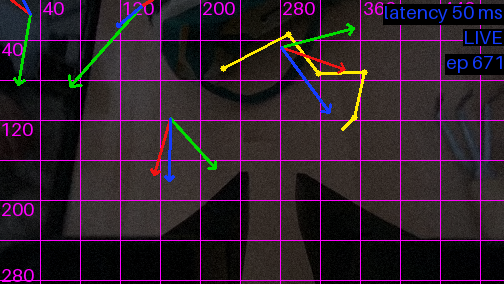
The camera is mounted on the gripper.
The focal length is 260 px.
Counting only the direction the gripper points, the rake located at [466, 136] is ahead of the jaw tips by 80 millimetres.
